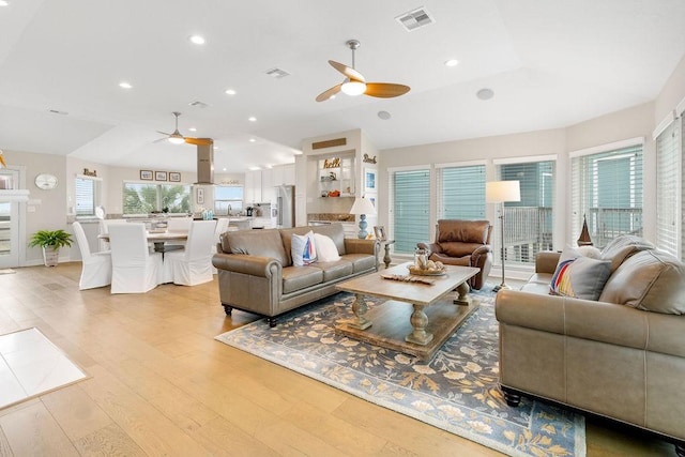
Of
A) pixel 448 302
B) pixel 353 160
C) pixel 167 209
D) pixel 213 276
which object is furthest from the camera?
pixel 167 209

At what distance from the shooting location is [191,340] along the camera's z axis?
2.92 meters

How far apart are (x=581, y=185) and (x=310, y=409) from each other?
5.22 m

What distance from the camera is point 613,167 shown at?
4.42 meters

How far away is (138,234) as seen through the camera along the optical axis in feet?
15.3

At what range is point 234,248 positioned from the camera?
3.52 meters

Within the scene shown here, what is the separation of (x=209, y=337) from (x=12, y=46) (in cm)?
390

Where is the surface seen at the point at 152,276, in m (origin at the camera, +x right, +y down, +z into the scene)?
(-2.91, 0.74, 4.92)

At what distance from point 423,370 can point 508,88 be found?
13.4 feet

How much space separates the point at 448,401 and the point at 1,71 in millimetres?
6352

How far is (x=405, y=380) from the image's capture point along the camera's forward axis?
2.21 meters

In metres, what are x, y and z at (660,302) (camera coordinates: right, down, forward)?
(1.50, 0.35, 1.51)

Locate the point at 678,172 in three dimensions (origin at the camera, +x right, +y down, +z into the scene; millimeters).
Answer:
(3070, -509, 2934)

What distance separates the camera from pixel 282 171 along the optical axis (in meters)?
9.73

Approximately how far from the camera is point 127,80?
14.7 feet

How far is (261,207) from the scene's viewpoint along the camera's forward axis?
10.7 metres

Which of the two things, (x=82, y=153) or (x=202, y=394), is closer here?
(x=202, y=394)

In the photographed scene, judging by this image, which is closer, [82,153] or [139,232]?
[139,232]

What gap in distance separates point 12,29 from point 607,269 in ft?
18.2

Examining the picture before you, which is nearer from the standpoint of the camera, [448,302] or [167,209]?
[448,302]

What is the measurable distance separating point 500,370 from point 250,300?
230 centimetres

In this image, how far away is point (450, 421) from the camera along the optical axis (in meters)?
1.79

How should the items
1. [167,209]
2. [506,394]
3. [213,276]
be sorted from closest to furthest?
[506,394] < [213,276] < [167,209]
